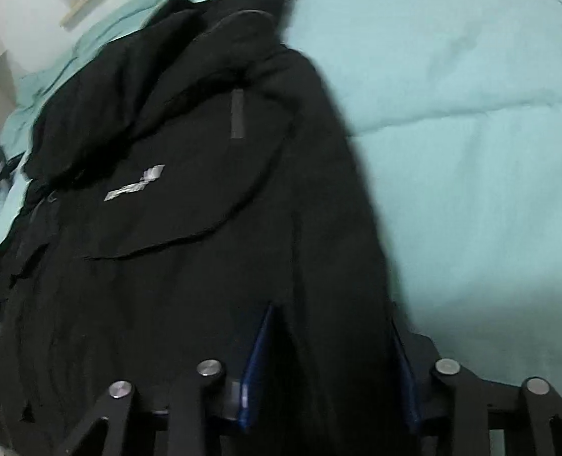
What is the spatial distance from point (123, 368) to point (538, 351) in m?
0.20

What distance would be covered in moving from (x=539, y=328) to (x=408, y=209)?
0.08m

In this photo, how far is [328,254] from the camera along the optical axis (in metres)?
0.13

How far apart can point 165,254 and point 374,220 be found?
0.12m

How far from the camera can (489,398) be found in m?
0.06

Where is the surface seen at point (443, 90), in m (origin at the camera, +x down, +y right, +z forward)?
(-0.092, 0.103, 0.169)

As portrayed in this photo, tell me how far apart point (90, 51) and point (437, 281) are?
3.969 feet

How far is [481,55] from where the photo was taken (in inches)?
6.74

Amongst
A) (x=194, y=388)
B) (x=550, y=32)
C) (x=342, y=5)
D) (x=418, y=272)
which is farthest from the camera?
(x=342, y=5)

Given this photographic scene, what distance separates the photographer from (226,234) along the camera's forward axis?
0.16 metres

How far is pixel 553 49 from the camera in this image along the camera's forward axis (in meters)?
0.14

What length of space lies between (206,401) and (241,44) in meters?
0.25

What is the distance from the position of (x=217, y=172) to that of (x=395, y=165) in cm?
10.7

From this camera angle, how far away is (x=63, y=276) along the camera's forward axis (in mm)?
215

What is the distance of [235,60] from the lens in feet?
0.74

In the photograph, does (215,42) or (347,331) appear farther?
(215,42)

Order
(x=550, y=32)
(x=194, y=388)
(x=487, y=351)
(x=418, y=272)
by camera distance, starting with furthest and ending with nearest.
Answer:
(x=550, y=32) → (x=418, y=272) → (x=487, y=351) → (x=194, y=388)

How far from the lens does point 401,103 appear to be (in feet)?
0.58

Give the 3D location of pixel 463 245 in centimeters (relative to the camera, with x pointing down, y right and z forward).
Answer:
(0.8, 7.9, 11.9)

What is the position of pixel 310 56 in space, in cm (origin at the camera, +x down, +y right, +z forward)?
(-15.3, 2.2, 24.7)

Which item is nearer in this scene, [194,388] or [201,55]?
[194,388]

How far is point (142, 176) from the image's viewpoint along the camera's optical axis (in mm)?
237

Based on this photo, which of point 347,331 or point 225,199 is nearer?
point 347,331
